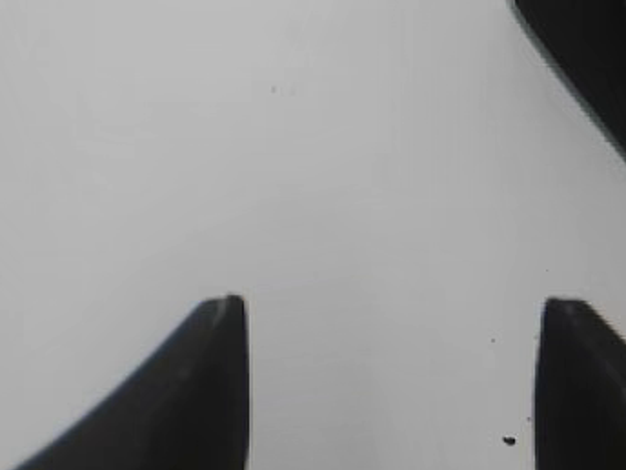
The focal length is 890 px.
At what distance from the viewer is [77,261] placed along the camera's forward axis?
379 millimetres

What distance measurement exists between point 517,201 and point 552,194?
0.016 metres

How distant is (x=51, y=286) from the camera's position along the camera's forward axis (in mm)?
372

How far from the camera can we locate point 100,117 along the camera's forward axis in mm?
427

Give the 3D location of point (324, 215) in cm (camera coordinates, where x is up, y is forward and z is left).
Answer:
(0.8, 38.4, -0.5)

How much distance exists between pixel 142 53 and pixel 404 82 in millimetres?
134

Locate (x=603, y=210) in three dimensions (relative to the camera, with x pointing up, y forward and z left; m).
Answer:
(0.010, 0.375, -0.124)

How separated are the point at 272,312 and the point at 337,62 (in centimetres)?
14.4

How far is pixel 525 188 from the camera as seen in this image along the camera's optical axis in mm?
384

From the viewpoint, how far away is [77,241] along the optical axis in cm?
38.5

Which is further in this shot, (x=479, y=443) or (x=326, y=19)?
(x=326, y=19)

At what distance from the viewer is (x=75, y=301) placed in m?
0.367

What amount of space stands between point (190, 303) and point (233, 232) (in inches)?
1.44

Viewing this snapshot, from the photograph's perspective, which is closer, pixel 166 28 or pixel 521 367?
pixel 521 367

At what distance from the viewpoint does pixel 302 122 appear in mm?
417

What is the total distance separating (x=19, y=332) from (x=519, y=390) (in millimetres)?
191

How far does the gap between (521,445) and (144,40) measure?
10.74 inches

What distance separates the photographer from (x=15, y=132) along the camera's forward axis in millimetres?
425

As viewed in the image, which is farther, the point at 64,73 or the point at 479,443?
the point at 64,73

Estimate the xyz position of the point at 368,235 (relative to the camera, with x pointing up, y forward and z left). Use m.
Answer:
(0.000, 0.375, -0.023)

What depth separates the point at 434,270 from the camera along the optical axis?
0.363 meters
